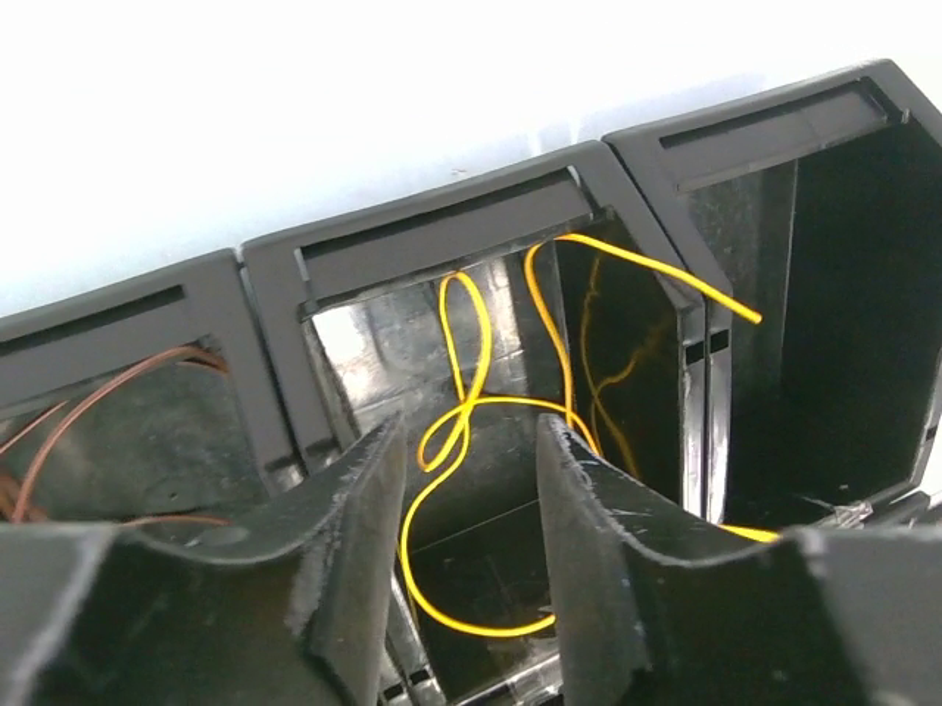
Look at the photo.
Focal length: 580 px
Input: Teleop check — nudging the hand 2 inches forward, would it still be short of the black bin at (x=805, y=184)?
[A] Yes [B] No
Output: [A] Yes
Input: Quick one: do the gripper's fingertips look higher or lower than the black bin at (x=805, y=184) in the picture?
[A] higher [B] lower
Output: [B] lower
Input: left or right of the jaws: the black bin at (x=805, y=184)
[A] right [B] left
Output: [A] right
